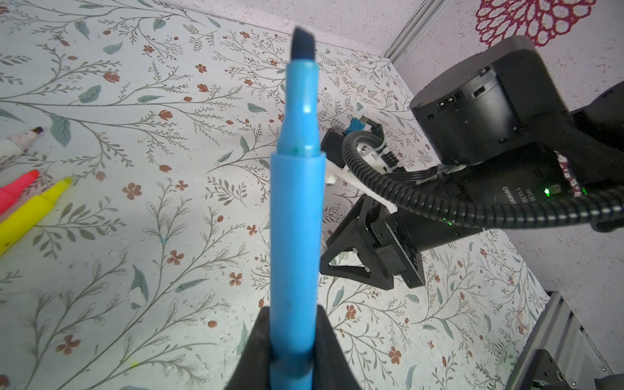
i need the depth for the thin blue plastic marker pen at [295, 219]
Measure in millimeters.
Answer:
About 58 mm.
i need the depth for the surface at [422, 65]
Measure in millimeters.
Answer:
About 678 mm.
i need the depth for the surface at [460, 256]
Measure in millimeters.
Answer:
About 411 mm.
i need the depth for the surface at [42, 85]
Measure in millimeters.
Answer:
About 232 mm.
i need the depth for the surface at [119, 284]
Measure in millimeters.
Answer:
About 190 mm.
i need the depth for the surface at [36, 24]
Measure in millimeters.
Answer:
About 259 mm.
